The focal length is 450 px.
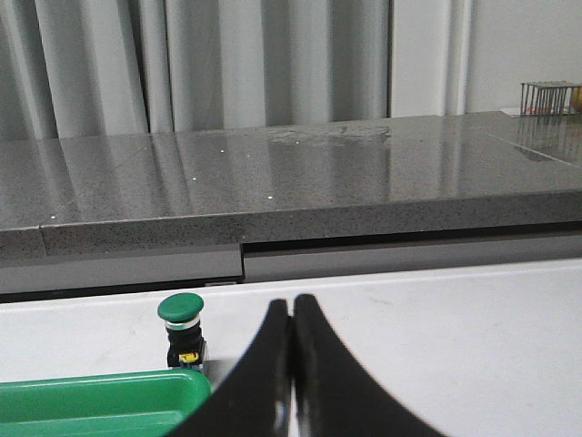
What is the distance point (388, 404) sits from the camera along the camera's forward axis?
0.224 ft

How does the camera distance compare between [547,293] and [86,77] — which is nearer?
[547,293]

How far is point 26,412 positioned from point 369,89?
3.197ft

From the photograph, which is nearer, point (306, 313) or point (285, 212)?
point (306, 313)

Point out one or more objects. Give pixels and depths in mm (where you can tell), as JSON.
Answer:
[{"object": "small wire rack", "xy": [547, 99]}, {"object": "green tray", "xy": [101, 392], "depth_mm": 372}]

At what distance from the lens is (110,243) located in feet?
1.742

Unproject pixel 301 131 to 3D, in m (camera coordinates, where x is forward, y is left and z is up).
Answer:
(1.019, -0.030, 0.174)

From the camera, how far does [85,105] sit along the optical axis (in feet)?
3.619

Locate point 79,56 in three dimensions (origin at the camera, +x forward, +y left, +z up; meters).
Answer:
(1.067, 0.492, 0.356)

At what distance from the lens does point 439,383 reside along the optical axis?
386 mm

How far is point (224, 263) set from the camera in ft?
1.850

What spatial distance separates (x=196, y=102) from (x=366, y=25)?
446mm

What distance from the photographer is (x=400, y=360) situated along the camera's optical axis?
0.416 m

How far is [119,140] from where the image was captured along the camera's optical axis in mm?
1027

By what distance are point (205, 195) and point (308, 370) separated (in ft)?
1.764

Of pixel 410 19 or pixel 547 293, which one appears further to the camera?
pixel 410 19

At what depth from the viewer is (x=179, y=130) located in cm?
110.3

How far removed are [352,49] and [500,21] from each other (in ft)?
1.141
